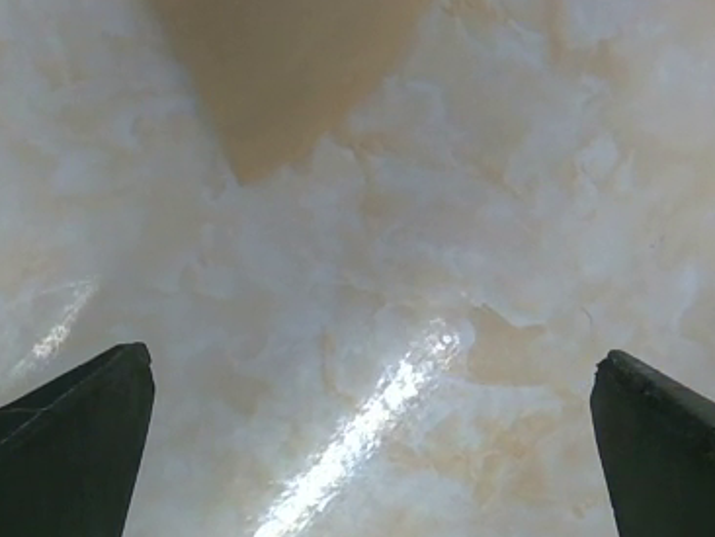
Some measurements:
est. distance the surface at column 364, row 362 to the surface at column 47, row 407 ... 0.175 m
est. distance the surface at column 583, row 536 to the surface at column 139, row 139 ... 0.233 m
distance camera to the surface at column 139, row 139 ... 0.245 m
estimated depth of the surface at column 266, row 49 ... 0.245 m
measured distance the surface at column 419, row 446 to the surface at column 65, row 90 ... 0.175 m
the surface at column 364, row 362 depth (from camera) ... 0.277 m
